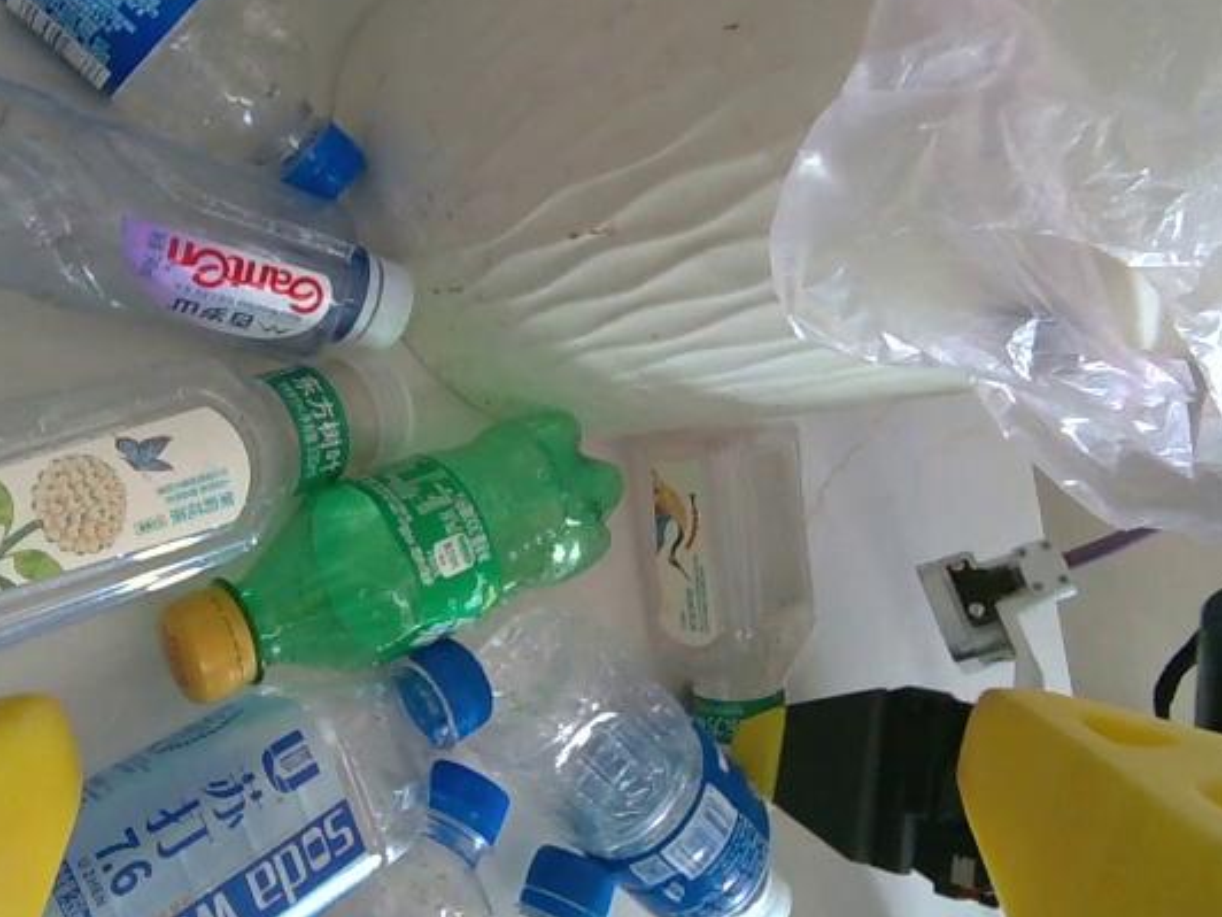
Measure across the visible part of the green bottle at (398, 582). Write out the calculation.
Actual size ≈ 5.3 cm
Endpoints: (360, 478), (421, 642)
Apparent size = √((421 - 360)² + (642 - 478)²) = 175 px
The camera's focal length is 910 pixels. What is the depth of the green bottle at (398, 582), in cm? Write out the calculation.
Distance from the camera = focal length · actual size / apparent size = 910 · 5.3 / 175 = 27.6 cm
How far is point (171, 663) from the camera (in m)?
0.252
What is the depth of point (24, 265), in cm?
23.9
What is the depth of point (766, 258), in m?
0.218
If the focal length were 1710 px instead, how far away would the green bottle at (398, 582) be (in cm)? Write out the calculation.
Distance from the camera = focal length · actual size / apparent size = 1710 · 5.3 / 175 = 51.8 cm
